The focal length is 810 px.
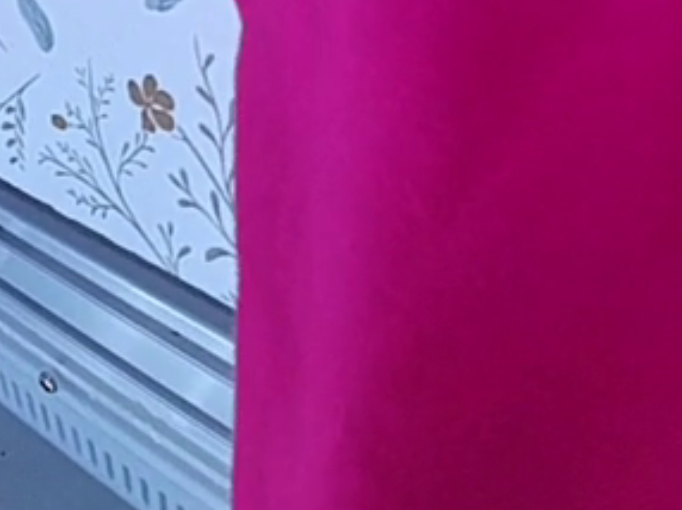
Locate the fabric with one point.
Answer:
(592,303)

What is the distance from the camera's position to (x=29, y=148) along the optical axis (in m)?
0.274

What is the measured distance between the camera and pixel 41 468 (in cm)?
39.6

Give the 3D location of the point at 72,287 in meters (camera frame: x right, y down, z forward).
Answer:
(-0.102, 0.012, 0.298)

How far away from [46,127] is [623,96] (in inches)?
7.88

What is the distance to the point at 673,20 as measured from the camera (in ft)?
0.401

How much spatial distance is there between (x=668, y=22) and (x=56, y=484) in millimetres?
371

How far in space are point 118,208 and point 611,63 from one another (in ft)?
0.577

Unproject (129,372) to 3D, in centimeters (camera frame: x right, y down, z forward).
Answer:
(-8.0, 4.5, 30.1)

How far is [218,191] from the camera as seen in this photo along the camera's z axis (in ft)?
0.742

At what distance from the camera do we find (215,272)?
0.242 metres

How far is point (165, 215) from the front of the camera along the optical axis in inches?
9.59

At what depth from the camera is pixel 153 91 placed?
0.733 ft

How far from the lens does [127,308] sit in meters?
0.280
